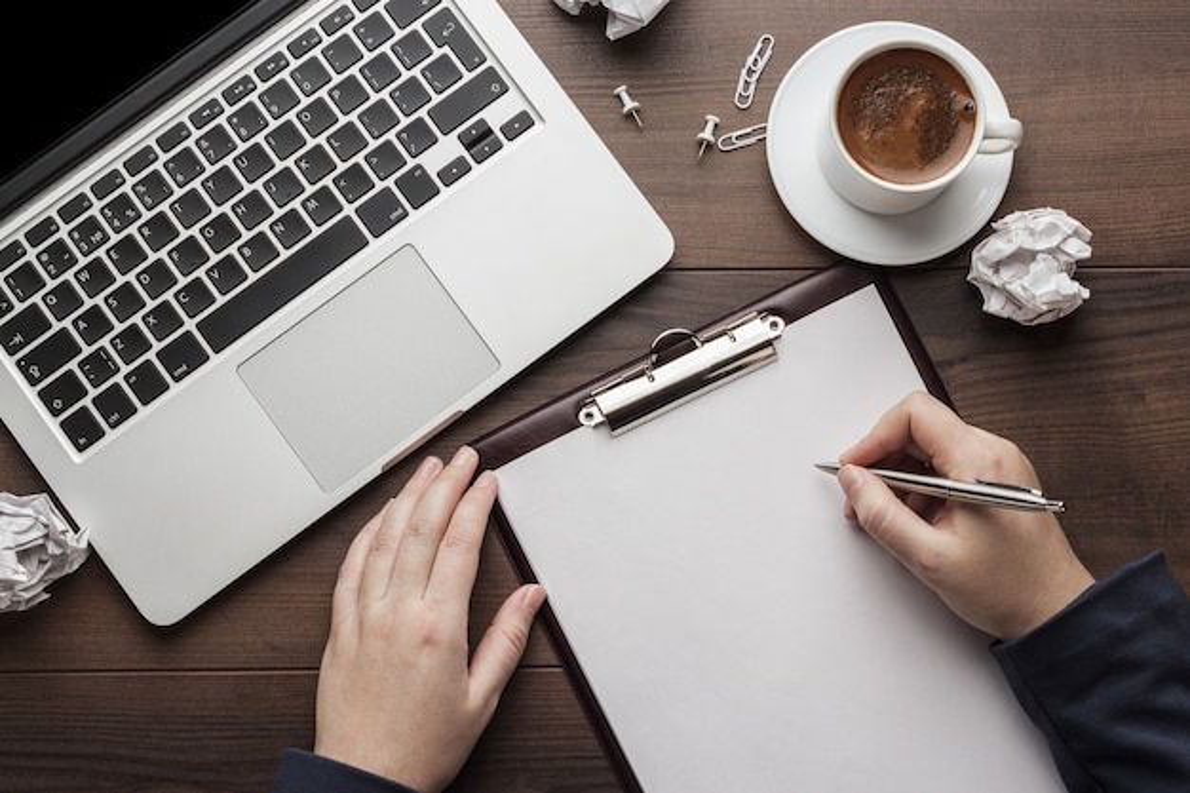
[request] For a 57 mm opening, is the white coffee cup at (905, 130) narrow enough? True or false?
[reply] false
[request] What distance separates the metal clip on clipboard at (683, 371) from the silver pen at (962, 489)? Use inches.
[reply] Somewhere around 5.8 in.
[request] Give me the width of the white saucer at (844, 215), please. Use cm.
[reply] It's about 12.1 cm across.
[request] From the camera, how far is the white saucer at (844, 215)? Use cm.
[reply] Roughly 85.9 cm from the viewpoint.
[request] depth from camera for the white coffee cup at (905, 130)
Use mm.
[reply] Looks like 825 mm.
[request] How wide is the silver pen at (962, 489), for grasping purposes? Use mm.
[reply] Maybe 9 mm.
